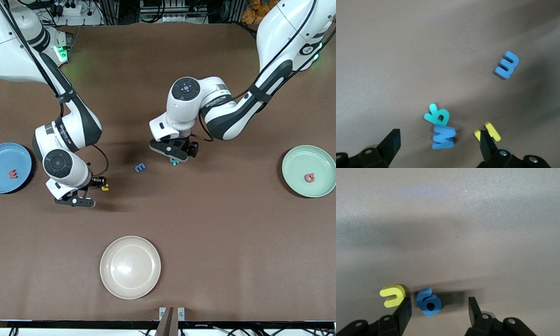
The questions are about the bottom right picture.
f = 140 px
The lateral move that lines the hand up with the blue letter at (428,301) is 0.012 metres to the left.
